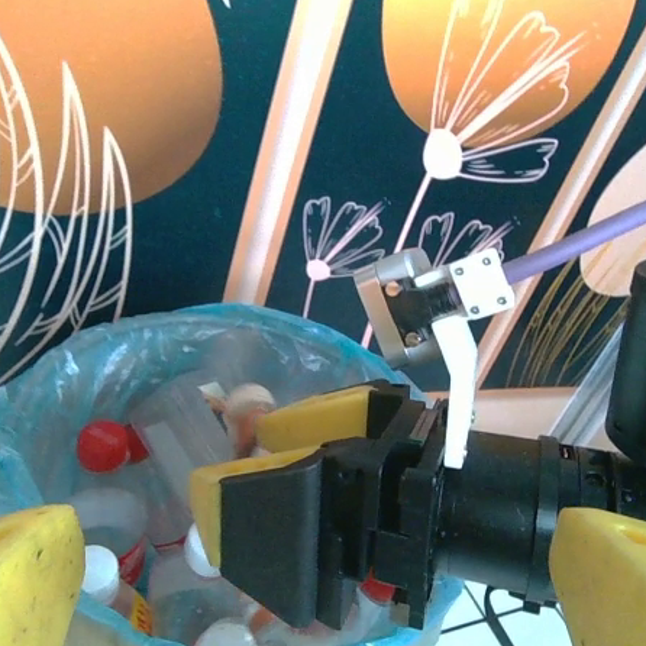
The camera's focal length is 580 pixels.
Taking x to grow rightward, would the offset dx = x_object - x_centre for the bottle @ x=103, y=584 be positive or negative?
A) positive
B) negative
B

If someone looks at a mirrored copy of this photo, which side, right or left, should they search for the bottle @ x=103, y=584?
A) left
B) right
B

